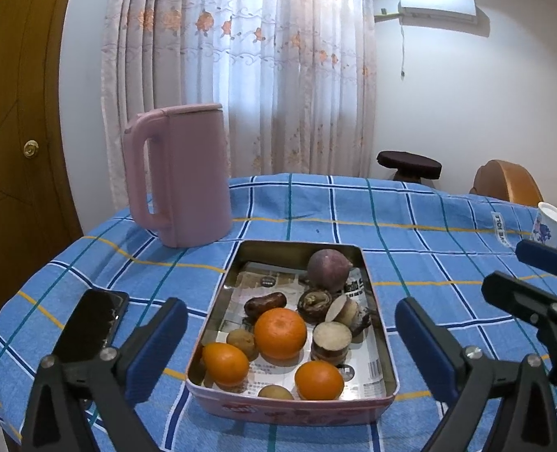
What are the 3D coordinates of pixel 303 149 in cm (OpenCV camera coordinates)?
(15.8, -49.4, 157.2)

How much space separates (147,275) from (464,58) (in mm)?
2895

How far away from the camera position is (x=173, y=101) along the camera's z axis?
2.738ft

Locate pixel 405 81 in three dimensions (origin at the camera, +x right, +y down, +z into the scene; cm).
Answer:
(127.8, -149.5, 202.1)

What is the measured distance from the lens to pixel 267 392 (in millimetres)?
154

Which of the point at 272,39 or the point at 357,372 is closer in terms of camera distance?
the point at 357,372

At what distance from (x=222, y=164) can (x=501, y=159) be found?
105.89 inches

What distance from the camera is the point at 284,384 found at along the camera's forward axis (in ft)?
0.593

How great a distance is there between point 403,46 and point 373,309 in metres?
2.792

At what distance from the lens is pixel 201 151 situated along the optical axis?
33.5cm

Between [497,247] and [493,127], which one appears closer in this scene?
[497,247]

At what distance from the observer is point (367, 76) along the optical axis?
6.587ft

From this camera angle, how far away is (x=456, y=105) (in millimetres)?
1804

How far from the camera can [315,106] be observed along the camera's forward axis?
1577mm

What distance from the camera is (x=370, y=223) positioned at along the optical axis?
43.2 centimetres

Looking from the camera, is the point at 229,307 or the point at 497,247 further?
the point at 497,247

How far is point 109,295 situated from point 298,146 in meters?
1.363
